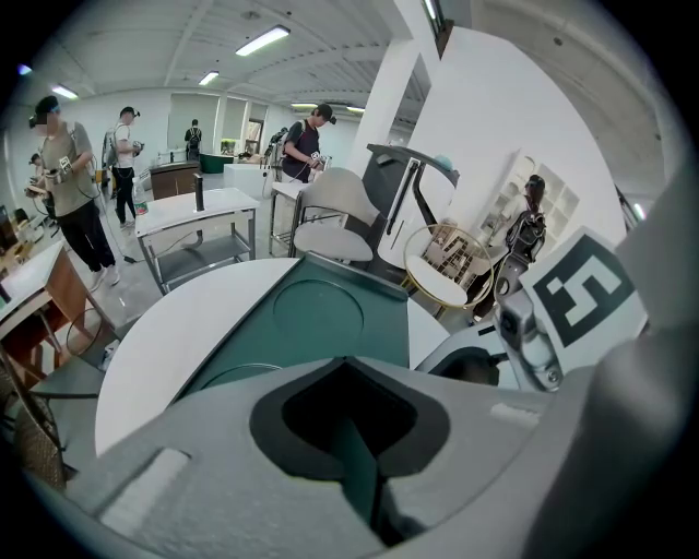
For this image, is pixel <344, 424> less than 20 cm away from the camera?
yes
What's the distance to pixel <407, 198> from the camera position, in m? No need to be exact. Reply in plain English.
Pixel <407, 198> lies at roughly 1.04 m from the camera.
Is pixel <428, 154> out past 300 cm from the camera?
no
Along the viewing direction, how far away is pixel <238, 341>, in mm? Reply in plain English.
In camera coordinates, pixel <238, 341> has a depth of 100 mm.
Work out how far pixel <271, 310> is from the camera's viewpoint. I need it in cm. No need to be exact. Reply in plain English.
Pixel <271, 310> sits 13 cm from the camera.
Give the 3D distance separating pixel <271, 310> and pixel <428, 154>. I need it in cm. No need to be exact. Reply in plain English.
Going straight from pixel <271, 310> to pixel <428, 154> covers 270 cm.
